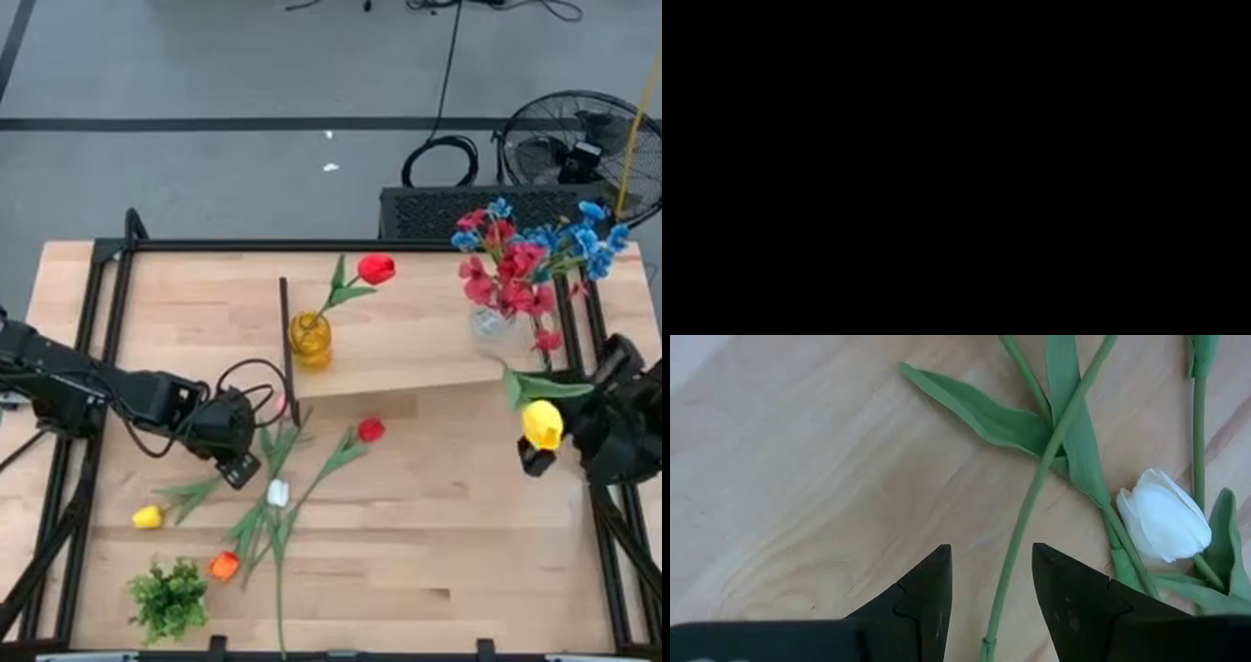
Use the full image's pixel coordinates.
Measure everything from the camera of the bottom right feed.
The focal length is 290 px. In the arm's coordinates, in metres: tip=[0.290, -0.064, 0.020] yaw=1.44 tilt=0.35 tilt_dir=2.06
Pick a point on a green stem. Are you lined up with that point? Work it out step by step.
Green stem: at (1019, 529)
Where the gripper would land: (970, 536)
Offset right in the picture ≈ 0.022 m
Offset up in the picture ≈ 0.003 m
Picture right, in the arm's axes = (cos(yaw), sin(yaw)) = (cos(1.44), sin(1.44)) = (0.130, 0.991)
Picture up, in the arm's axes = (-sin(yaw), cos(yaw)) = (-0.991, 0.130)
Move = offset right × picture right + offset up × picture up = 0.022 × (0.130, 0.991) + 0.003 × (-0.991, 0.130) = (0.000, 0.022) m
Goal = tip + move = (0.290, -0.064) + (0.000, 0.022) = (0.290, -0.042) m
Distance to move = √(0.000² + 0.022²) = 0.022 m
Lined up (within 0.02 m)? 0.022 ≥ 0.02, so no
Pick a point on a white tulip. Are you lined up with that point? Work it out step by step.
White tulip: at (1165, 517)
Where the gripper would land: (970, 536)
Offset right in the picture ≈ 0.083 m
Offset up in the picture ≈ 0.009 m
Picture right, in the arm's axes = (cos(yaw), sin(yaw)) = (cos(1.44), sin(1.44)) = (0.130, 0.991)
Picture up, in the arm's axes = (-sin(yaw), cos(yaw)) = (-0.991, 0.130)
Move = offset right × picture right + offset up × picture up = 0.083 × (0.130, 0.991) + 0.009 × (-0.991, 0.130) = (0.002, 0.083) m
Goal = tip + move = (0.290, -0.064) + (0.002, 0.083) = (0.292, 0.019) m
Distance to move = √(0.002² + 0.083²) = 0.083 m
Lined up (within 0.02 m)? 0.083 ≥ 0.02, so no
